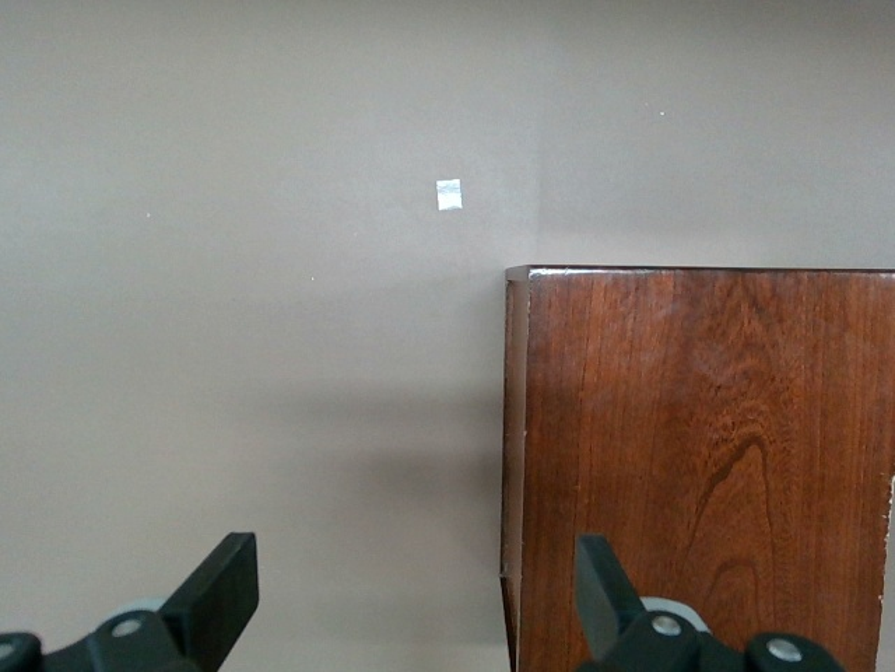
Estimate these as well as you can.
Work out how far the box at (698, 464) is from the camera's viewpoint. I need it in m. 0.369 m
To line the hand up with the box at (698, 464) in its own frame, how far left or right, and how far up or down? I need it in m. right by 0.179 m, down by 0.039 m
